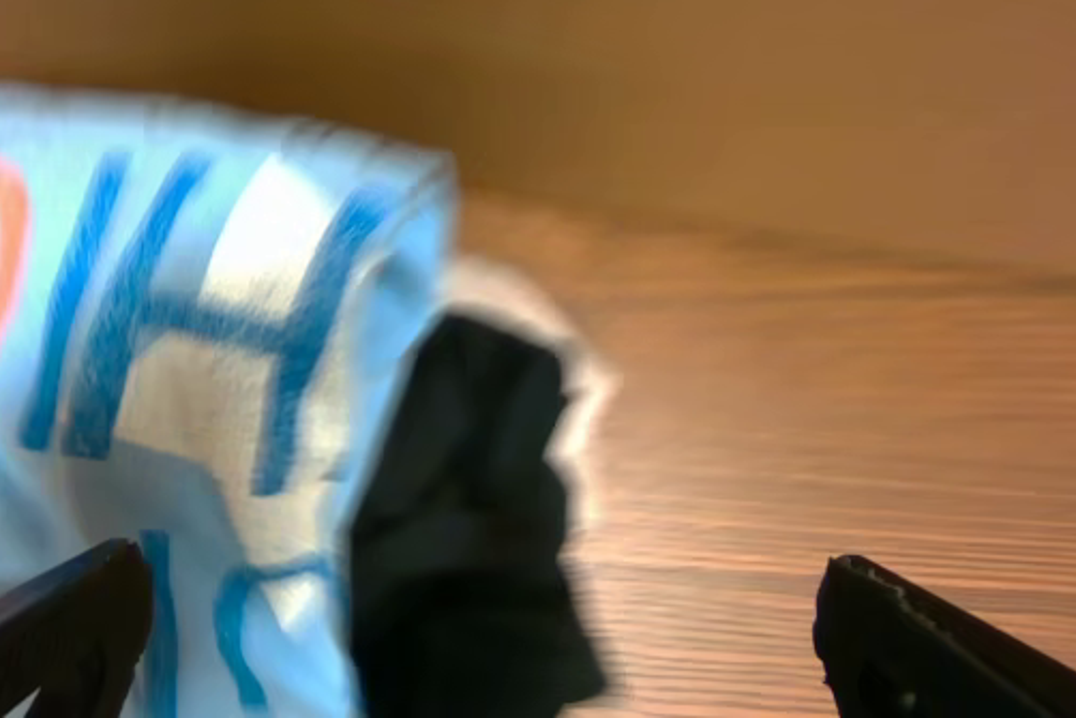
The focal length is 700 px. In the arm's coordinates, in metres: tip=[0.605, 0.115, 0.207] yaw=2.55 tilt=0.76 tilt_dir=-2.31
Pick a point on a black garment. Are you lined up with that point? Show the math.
Black garment: pixel (470, 639)
Spot straight below the gripper: (434, 561)
Offset right in the image: about 0.010 m
Offset up in the image: about -0.019 m
Image right, in the arm's axes = (cos(yaw), sin(yaw)) = (cos(2.55), sin(2.55)) = (-0.830, 0.558)
Image up, in the arm's axes = (-sin(yaw), cos(yaw)) = (-0.558, -0.830)
Move = offset right * image right + offset up * image up = 0.010 * (-0.830, 0.558) + (-0.019) * (-0.558, -0.830) = (0.002, 0.021) m
Goal = tip + move = (0.605, 0.115) + (0.002, 0.021) = (0.607, 0.136) m
Length of the move = sqrt(0.002^2 + 0.021^2) = 0.021 m
Lined up (within 0.02 m)? 0.021 >= 0.02, so no
